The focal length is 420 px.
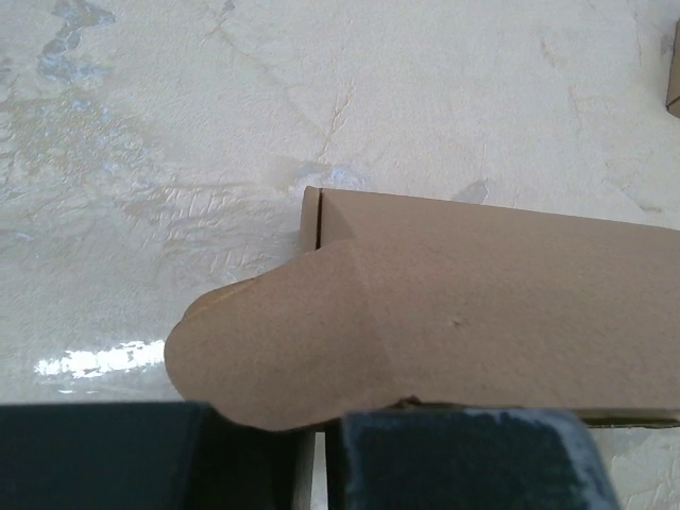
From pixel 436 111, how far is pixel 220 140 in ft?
0.44

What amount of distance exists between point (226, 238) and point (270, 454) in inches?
6.75

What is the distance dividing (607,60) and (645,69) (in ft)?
0.11

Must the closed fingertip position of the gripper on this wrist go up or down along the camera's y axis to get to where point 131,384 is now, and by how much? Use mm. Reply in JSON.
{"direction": "down", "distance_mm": 31}

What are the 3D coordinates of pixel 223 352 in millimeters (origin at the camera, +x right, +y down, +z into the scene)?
(-21, 16, 70)

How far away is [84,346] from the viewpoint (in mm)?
180

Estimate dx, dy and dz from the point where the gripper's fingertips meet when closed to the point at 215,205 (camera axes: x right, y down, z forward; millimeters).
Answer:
(-59, -51, 64)

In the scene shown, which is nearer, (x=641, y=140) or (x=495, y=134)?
(x=495, y=134)

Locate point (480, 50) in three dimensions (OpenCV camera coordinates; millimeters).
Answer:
(93, -144, 285)

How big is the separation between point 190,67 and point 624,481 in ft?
1.07

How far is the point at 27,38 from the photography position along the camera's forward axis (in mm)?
218

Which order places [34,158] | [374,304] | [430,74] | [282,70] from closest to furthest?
1. [374,304]
2. [34,158]
3. [282,70]
4. [430,74]

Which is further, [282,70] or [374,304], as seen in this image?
[282,70]

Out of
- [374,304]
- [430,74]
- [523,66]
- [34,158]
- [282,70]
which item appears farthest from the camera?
[523,66]

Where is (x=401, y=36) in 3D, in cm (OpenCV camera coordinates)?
(3.6, -14.8, 27.4)

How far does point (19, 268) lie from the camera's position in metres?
0.18

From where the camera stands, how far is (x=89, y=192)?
7.89 inches

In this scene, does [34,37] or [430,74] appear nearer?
[34,37]

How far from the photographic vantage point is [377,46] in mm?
267

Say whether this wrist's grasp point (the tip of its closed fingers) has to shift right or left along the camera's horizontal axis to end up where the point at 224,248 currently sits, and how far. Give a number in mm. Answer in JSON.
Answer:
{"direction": "left", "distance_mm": 53}

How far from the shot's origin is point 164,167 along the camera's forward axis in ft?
0.70

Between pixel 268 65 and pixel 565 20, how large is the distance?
0.24 metres

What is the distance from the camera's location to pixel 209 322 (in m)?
0.07

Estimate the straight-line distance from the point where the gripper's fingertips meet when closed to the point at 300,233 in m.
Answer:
0.07

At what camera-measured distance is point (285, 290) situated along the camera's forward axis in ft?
0.25

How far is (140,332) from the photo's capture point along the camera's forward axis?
0.19m
